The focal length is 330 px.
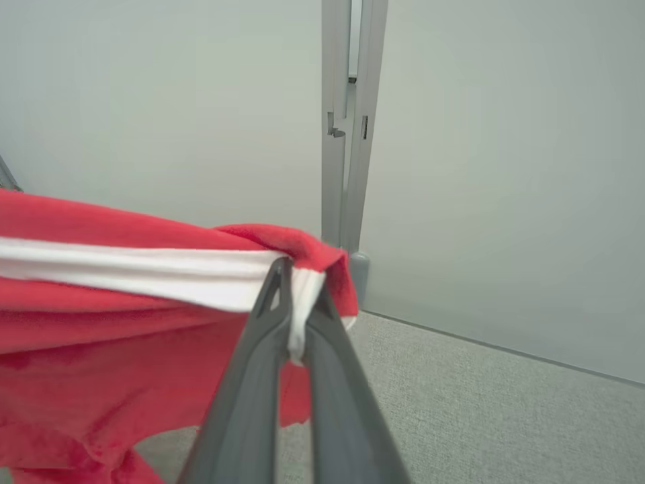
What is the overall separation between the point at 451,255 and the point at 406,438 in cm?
37.9

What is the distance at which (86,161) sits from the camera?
736mm

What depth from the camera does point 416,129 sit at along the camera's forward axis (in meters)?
0.49

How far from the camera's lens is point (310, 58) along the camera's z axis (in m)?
0.46

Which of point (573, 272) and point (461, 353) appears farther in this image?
point (573, 272)

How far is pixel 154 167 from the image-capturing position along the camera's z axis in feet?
2.23

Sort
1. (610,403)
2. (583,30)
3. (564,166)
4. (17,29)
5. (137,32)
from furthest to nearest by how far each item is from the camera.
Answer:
1. (17,29)
2. (137,32)
3. (564,166)
4. (583,30)
5. (610,403)

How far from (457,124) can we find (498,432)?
0.36 metres

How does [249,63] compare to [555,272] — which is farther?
[555,272]

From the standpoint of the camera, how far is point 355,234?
63.7cm

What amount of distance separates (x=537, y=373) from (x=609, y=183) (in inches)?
11.01

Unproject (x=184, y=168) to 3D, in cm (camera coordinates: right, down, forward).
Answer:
(-28.7, -15.3, 65.8)

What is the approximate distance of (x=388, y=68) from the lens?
0.45 meters

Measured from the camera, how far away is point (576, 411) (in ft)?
1.02

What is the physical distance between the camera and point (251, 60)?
19.17 inches

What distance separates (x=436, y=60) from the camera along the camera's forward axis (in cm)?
42.6

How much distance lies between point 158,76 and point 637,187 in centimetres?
72.7

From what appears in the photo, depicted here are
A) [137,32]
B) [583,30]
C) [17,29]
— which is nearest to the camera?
[583,30]

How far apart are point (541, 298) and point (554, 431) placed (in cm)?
34.9

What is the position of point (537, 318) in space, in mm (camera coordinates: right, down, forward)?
(373, 133, 616)

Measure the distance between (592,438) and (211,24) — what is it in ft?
2.13

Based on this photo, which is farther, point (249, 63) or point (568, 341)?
point (568, 341)

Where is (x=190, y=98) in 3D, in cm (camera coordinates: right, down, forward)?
(-23.1, -25.3, 55.6)
